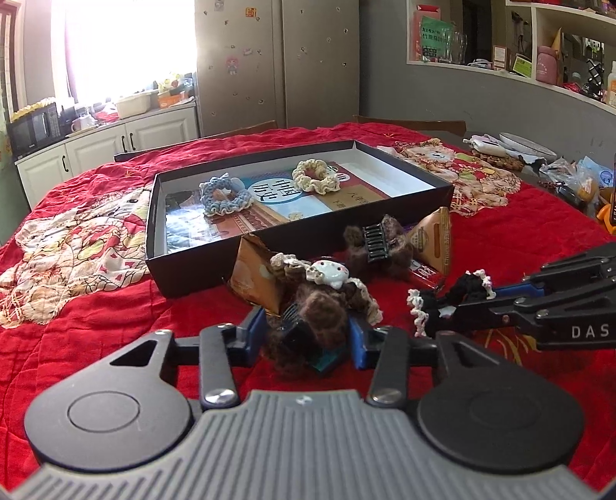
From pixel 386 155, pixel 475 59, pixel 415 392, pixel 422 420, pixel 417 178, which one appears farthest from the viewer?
pixel 475 59

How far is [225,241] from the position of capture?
0.685 feet

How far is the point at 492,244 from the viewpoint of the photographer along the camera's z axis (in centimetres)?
26.4

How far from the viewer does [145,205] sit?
1.171 ft

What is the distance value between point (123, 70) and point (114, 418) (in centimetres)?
237.2

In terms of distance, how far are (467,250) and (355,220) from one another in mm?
122

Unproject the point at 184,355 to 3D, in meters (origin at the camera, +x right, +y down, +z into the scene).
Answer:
(-0.043, 0.040, 0.091)

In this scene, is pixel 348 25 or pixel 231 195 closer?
pixel 231 195

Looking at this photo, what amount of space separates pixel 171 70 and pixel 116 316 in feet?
6.828

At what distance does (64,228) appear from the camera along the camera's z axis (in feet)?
1.044

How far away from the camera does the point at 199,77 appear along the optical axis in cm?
115.9

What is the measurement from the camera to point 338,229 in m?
0.249

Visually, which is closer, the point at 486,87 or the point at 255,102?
the point at 486,87

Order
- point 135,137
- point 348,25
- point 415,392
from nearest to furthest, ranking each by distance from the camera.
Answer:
point 415,392 < point 348,25 < point 135,137

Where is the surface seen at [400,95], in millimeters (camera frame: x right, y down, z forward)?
(507, -788, 1306)

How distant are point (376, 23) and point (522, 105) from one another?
3.277 ft

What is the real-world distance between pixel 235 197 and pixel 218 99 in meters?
1.181

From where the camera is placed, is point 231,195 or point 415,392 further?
point 231,195

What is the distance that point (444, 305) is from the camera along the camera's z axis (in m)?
0.173

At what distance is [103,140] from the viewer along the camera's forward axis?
1368mm

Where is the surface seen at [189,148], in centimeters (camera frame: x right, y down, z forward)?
(-25.5, -21.2, 57.1)

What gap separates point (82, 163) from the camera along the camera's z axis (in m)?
1.366

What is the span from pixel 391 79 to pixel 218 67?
907mm
